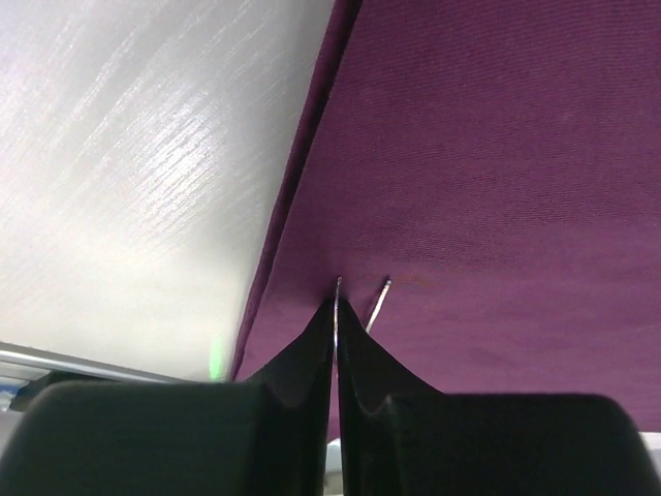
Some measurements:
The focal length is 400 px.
Tell me the distance from the viewpoint to point (x=627, y=41). I need it in centimeters. Just the number.
6.0
Tell me the distance from the viewpoint to point (x=562, y=154). I need it in centimeters. Just the number.
7.9
Tell me the distance from the viewpoint to point (x=368, y=167). I need it in centimeters. Just the number.
8.1
Tell me the distance from the viewpoint to point (x=160, y=36). I need it in centimeters. Just the number.
6.1
